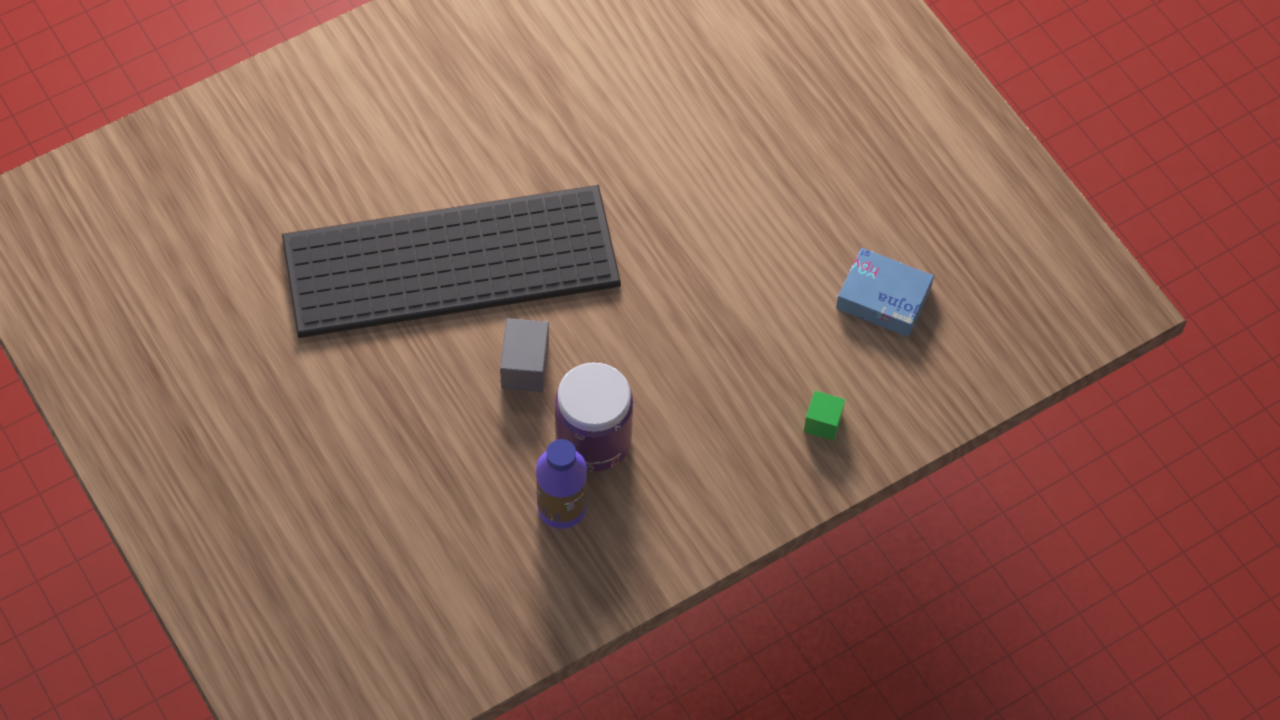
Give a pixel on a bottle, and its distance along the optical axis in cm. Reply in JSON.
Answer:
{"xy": [561, 485], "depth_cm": 270.2}

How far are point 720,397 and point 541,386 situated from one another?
0.194 m

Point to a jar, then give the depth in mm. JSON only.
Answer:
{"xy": [595, 414], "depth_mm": 2731}

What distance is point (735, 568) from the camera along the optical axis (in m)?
2.763

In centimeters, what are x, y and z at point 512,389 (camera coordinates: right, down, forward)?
(-13.8, 3.2, 286.0)

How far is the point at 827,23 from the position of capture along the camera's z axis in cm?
310.9

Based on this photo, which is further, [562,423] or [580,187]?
[580,187]

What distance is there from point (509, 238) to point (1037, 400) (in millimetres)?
605

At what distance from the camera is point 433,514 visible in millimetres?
2787

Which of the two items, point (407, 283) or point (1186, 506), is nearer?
point (407, 283)

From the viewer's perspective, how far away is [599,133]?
3027 mm

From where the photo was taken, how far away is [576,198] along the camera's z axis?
116.65 inches

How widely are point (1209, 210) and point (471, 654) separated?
161.1 centimetres

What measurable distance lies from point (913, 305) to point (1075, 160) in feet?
3.572

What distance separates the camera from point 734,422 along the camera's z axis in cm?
284.8

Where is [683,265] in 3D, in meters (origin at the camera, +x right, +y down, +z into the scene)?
(0.048, -0.105, 2.943)

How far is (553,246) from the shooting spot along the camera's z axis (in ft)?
9.629

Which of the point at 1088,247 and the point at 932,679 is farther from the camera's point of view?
the point at 932,679

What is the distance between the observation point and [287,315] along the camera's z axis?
2901 mm
